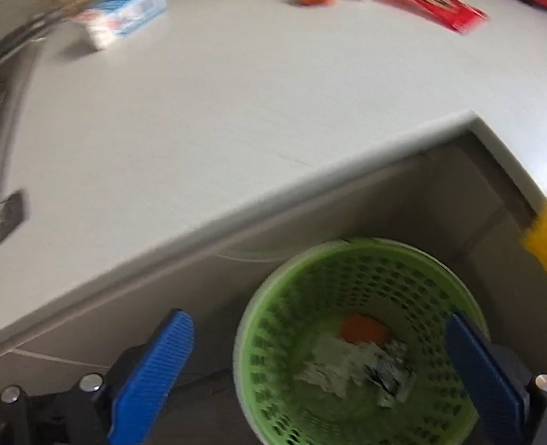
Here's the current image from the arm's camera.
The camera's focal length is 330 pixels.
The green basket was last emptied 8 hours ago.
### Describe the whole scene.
A gripper with two blue fingers is near the edge of a pale countertop, above a round green basket with holes in its sides. The basket holds some crumpled white scraps and an orange-brown item. A few small items, including a white and blue box and something red, sit toward the far side of the counter.

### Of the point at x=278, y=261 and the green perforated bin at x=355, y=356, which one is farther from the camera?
the green perforated bin at x=355, y=356

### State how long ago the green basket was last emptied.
8 hours ago

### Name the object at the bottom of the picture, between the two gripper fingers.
A green perforated basket

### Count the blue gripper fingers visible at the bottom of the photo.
Two blue fingers

